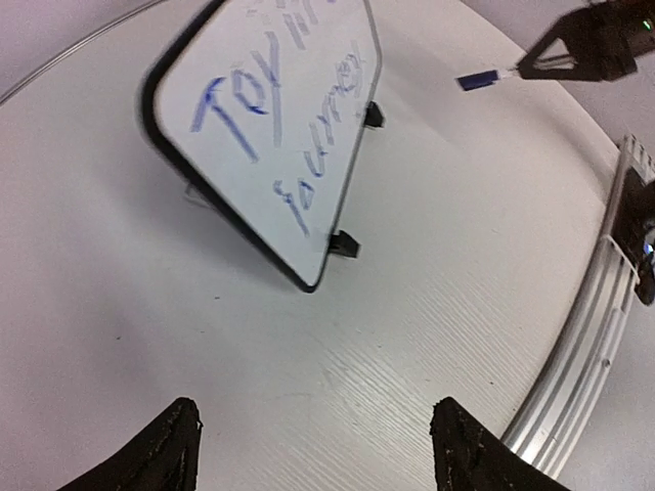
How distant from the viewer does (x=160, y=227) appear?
0.30 m

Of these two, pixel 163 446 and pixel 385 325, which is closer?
pixel 163 446

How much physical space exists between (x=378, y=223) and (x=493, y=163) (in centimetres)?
18.7

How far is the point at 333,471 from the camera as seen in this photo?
253mm

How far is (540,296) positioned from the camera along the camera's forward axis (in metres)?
0.34

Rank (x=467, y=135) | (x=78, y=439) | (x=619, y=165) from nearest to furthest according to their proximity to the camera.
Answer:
1. (x=78, y=439)
2. (x=467, y=135)
3. (x=619, y=165)

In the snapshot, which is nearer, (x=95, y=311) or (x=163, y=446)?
(x=163, y=446)

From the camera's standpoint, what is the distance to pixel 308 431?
10.32 inches

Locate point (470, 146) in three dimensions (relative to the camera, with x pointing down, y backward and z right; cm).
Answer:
(-11.4, -39.3, 18.7)

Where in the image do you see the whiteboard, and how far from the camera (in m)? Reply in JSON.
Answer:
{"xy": [268, 179], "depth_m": 0.188}

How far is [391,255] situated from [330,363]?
0.12 meters

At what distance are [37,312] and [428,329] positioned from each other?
0.37 meters

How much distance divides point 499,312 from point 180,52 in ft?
1.16

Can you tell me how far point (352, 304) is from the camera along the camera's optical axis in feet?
1.00

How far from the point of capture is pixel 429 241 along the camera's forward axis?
0.34m

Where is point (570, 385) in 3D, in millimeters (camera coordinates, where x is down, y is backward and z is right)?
(165, -298, 284)

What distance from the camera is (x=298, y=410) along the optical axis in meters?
0.27

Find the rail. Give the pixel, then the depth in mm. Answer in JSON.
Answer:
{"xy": [583, 338], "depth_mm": 320}

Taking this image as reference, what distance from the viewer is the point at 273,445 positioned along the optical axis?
0.25 metres
